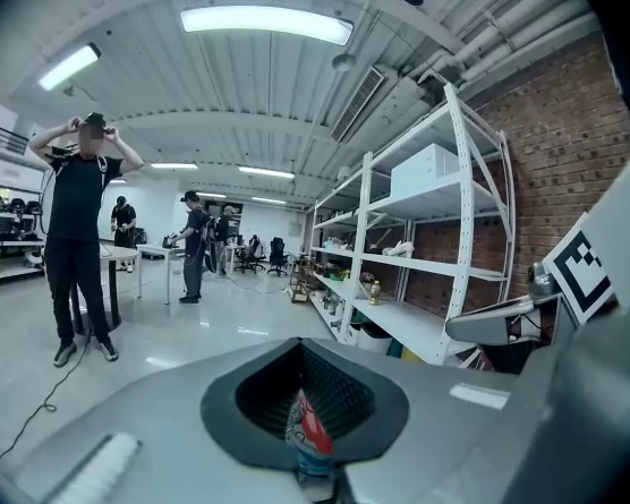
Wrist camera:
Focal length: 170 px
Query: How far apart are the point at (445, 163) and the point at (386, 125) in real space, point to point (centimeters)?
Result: roughly 131.4cm
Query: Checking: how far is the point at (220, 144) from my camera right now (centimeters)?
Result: roughly 282.8cm
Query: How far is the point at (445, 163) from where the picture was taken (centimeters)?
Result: roughly 80.5cm
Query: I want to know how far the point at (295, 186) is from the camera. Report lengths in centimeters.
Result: roughly 487.7cm
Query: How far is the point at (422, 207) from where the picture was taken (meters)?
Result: roughly 1.153m
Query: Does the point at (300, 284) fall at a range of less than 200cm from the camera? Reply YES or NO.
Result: NO
